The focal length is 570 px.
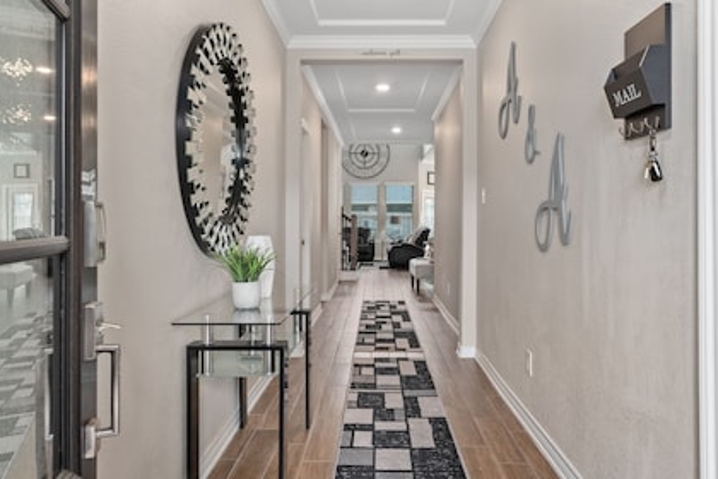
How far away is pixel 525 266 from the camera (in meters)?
3.02

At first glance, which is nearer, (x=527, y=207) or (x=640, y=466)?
(x=640, y=466)

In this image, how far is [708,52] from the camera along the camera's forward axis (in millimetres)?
1352

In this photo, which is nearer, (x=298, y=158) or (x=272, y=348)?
(x=272, y=348)

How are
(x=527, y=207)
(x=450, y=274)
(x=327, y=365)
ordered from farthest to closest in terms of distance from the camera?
(x=450, y=274) > (x=327, y=365) > (x=527, y=207)

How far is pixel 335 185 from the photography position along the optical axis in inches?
379

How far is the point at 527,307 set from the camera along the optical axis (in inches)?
118

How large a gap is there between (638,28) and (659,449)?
4.11 feet

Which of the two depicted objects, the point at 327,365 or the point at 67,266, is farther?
the point at 327,365

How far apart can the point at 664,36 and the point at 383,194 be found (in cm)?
1206

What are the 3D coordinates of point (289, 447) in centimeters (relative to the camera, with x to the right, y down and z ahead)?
(-33, 100, 278)

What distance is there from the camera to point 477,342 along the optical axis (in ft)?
14.6

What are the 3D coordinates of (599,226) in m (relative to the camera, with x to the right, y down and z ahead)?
(0.87, -0.05, 2.03)

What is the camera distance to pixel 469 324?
15.0 feet

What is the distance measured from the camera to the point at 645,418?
67.5 inches

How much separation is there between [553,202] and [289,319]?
4.36ft

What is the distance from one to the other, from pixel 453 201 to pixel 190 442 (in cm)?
418

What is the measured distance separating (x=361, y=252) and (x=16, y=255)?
1302 cm

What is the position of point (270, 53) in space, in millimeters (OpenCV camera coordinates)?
(-625, -1332, 4008)

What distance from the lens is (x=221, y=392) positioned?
2.74 metres

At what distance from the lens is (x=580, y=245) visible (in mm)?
2208

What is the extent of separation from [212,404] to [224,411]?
0.66 feet

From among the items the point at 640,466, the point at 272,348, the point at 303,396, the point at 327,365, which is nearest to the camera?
the point at 640,466
